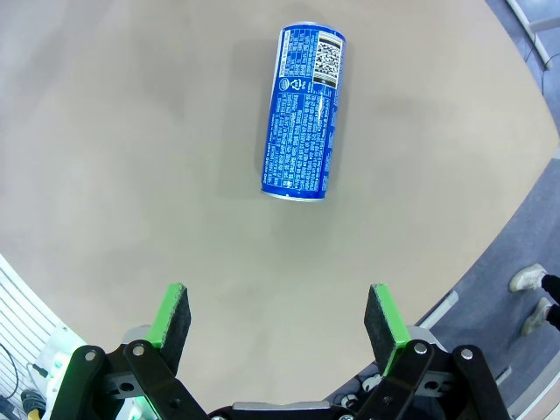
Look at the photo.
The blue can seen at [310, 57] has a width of 0.050 m.
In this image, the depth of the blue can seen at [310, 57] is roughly 0.208 m.
